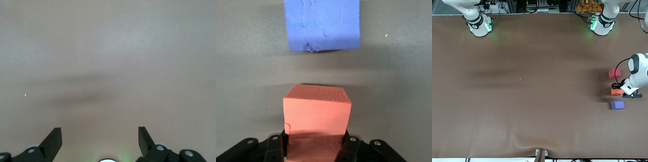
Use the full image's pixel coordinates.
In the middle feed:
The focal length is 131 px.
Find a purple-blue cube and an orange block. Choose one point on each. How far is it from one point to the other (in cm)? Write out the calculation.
Purple-blue cube: at (322, 23), depth ≈ 10.8 cm
Orange block: at (317, 111), depth ≈ 11.4 cm
Offset across the image ≈ 7.4 cm
Depth offset = 11.4 - 10.8 = 0.6 cm
Distance = sqrt(offset across the image^2 + depth offset^2) = sqrt(7.4^2 + 0.6^2) = 7.4 cm
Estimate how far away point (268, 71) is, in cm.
17.5
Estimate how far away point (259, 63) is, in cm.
17.2
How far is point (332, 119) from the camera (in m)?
0.116
